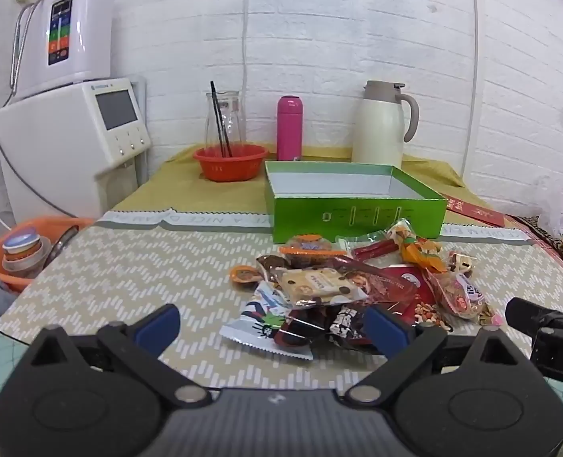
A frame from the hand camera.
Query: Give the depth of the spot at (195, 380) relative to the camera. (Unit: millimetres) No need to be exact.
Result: 216 mm
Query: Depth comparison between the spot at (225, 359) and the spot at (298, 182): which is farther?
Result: the spot at (298, 182)
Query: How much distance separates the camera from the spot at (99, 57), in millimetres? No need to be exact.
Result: 563 mm
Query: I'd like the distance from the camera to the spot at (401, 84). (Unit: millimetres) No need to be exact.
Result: 609 mm
